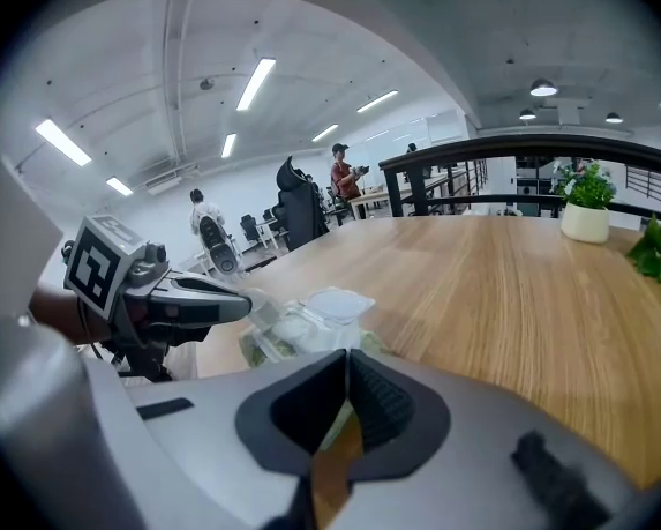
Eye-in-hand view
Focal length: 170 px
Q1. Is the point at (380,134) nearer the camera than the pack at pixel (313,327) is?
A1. no

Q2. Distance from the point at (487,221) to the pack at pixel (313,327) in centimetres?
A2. 56.1 cm

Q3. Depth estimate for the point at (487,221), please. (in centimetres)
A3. 39.2 cm

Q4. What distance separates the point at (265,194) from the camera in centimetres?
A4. 538.6 cm

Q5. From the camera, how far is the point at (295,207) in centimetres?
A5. 106.9 cm

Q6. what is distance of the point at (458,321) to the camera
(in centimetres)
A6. 17.9 cm

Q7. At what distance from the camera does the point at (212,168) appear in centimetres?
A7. 446.6 cm

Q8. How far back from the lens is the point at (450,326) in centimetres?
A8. 17.9 cm

